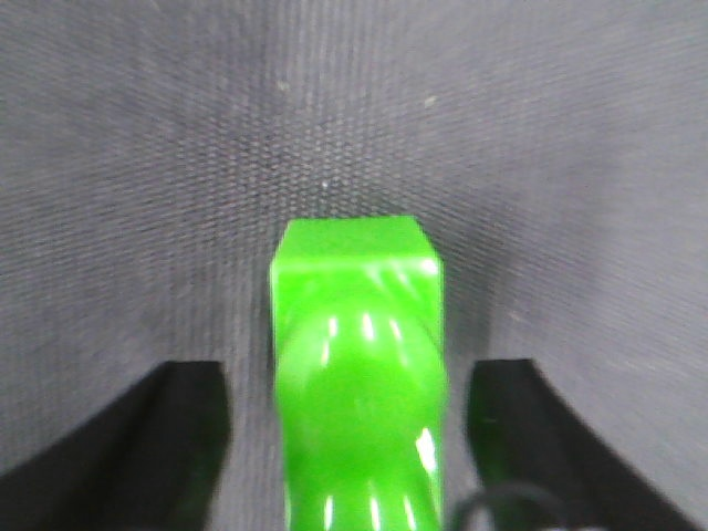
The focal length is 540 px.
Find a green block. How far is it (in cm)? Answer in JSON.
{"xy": [357, 282], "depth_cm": 9.8}
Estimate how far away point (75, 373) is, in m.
0.14
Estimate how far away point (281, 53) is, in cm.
12.3
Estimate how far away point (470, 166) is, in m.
0.13
